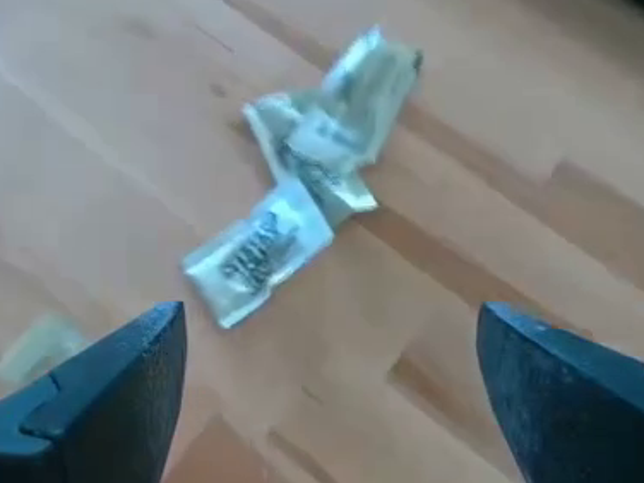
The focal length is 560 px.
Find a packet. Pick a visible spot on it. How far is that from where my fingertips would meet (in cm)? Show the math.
Where the fingertips would meet: pixel (340, 323), depth ≈ 10.9 cm
Packet: pixel (271, 242), depth ≈ 22.9 cm
Forward = object depth − fingertip depth = 22.9 − 10.9 = 12.0 cm
Right of the fingertips ≈ -1.7 cm
Down from the fingertips ≈ -1.3 cm
Total distance = √(forward² + right² + down²) = √(12.0² + (-1.7)² + (-1.3)²) = 12.2 cm
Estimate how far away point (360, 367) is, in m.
0.221
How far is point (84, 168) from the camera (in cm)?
24.6
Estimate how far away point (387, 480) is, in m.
0.213
